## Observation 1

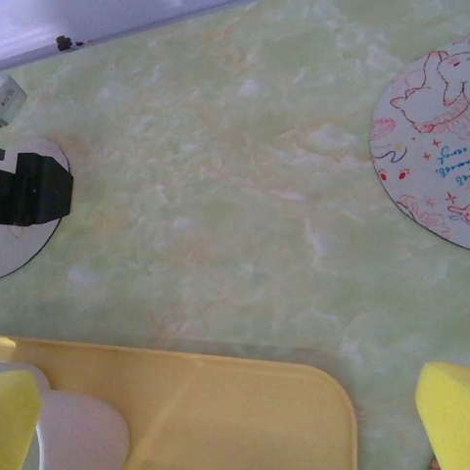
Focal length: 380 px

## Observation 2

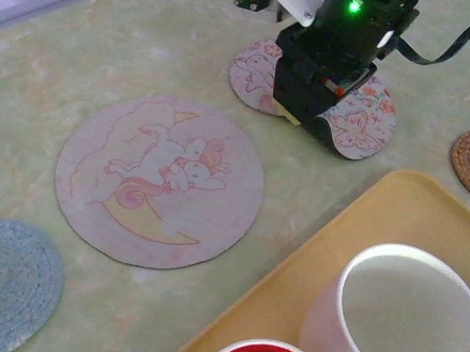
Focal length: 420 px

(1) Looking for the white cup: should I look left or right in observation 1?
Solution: left
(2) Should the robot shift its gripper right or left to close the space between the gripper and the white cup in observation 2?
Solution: right
